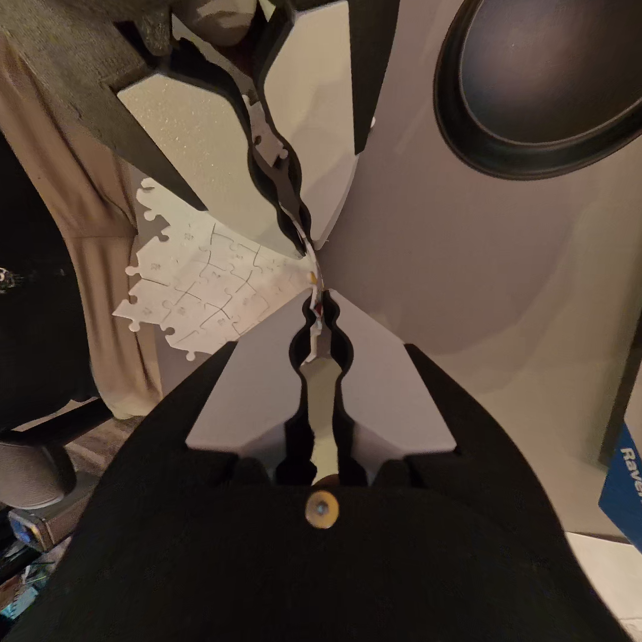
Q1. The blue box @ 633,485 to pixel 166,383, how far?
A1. roughly 32.3 centimeters

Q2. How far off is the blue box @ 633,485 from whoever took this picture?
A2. roughly 11.6 centimeters

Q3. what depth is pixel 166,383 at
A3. roughly 27.6 centimeters

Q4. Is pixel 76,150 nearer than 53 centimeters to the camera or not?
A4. yep

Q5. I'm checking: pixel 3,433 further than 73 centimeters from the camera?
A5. nope

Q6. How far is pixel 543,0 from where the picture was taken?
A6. roughly 10.2 centimeters

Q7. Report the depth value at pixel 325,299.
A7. roughly 12.5 centimeters

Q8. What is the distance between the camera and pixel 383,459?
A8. roughly 6.7 centimeters

